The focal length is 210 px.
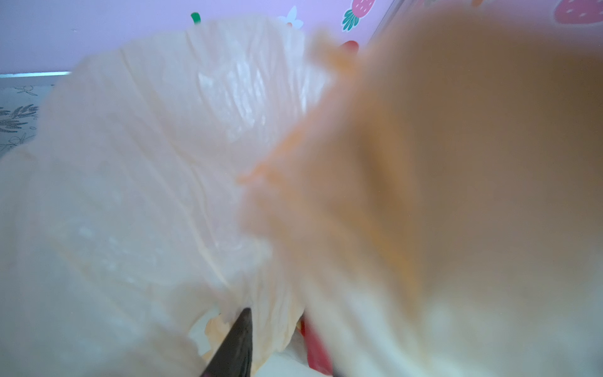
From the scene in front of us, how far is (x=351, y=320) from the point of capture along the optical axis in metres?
0.265

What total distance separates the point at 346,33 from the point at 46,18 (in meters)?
0.511

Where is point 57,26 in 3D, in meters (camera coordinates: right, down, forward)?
(-0.297, -0.203, 0.266)

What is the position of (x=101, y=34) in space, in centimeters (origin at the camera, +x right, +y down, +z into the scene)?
(-26.4, -21.2, 29.2)

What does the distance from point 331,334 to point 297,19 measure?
49.9 cm

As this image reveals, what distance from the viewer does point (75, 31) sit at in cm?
27.7

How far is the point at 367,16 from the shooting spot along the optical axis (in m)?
0.483

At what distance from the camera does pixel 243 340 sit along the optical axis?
0.245ft

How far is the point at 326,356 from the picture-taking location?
0.803 feet

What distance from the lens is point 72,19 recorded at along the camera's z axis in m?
0.267

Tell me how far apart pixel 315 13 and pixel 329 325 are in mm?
511

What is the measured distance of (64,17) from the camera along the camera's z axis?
26.2 cm

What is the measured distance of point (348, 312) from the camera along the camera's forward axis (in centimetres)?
26.8

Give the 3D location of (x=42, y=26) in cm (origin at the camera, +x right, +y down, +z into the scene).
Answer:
(-30.8, -19.9, 26.0)

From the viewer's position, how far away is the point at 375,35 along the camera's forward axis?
54.1 centimetres
